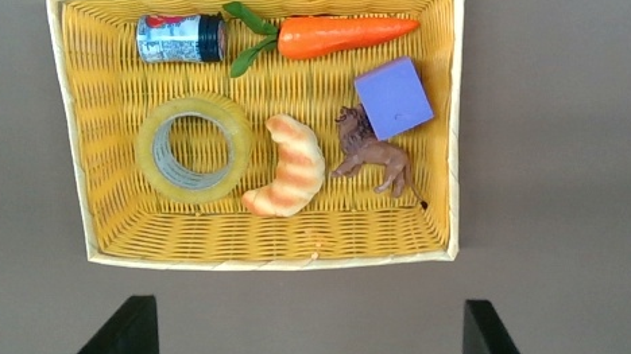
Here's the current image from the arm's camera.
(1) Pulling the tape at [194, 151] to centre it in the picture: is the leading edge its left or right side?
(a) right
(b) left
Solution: a
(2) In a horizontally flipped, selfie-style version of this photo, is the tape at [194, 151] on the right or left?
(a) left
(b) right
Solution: b
